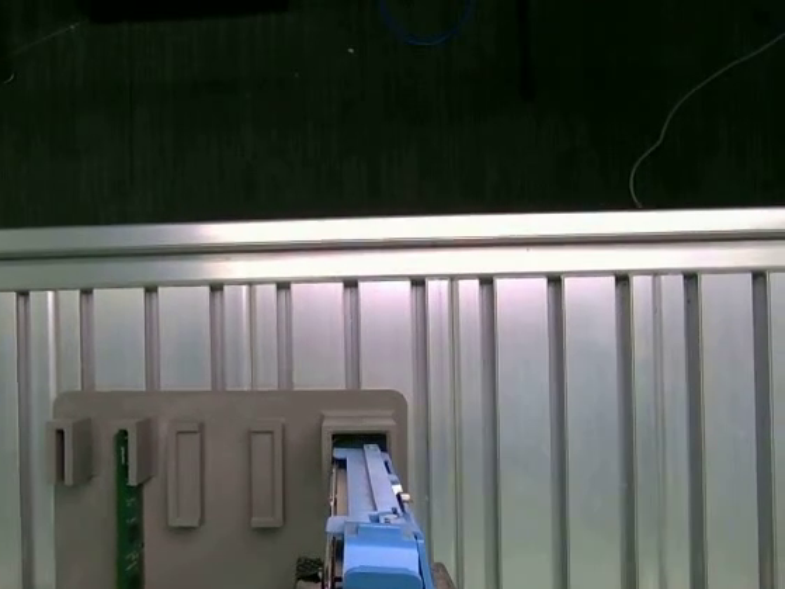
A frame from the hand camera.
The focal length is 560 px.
1. In top-left-origin pixel coordinates, is the y of the thin green circuit strip minus the y of the grey holder block at (69, 436) negative or positive?
positive
2. If rows were numbered upward starting from the bottom edge, which of the thin green circuit strip or the grey holder block at (69, 436) would be in a lower-numbered row?
the thin green circuit strip
3. Would rotating the camera to the left push the thin green circuit strip further from the centre of view?
no
